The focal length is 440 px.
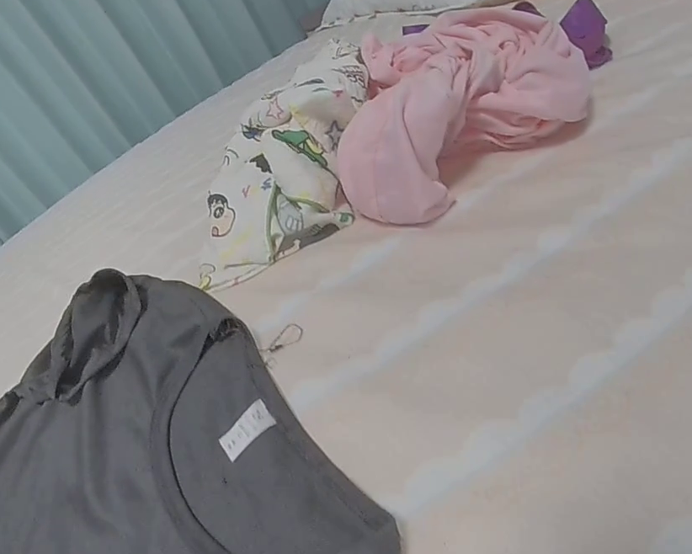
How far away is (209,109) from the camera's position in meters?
1.01

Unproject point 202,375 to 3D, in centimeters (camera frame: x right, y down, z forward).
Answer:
(-8.8, 6.0, 25.6)

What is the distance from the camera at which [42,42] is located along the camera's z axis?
114.4cm

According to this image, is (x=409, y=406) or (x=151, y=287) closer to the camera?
(x=409, y=406)

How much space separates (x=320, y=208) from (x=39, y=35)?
1.44m

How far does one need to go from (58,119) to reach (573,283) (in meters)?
1.59

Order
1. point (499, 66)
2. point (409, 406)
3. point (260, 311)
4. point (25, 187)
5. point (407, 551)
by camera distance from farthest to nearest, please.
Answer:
point (25, 187)
point (499, 66)
point (260, 311)
point (409, 406)
point (407, 551)

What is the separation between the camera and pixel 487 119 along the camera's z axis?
331mm

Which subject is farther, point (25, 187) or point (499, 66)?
point (25, 187)

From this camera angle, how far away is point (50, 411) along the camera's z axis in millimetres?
285

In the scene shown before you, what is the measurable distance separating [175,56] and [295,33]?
44.4 centimetres

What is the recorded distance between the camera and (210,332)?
275 millimetres

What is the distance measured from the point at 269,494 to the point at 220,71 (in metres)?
1.59

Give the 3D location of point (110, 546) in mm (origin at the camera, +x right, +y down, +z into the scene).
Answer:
(-117, 137, 173)

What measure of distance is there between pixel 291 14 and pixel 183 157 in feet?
3.59

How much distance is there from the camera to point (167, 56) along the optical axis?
136.8cm

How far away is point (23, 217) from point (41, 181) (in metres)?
0.16

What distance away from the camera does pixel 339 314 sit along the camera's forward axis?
0.872 ft

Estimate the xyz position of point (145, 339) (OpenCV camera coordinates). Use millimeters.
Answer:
(-151, 45, 306)

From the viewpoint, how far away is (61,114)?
1265mm

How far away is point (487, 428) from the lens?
18.0 cm

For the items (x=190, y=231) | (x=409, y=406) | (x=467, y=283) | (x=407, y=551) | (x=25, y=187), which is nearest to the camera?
(x=407, y=551)

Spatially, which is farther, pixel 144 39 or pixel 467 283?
pixel 144 39
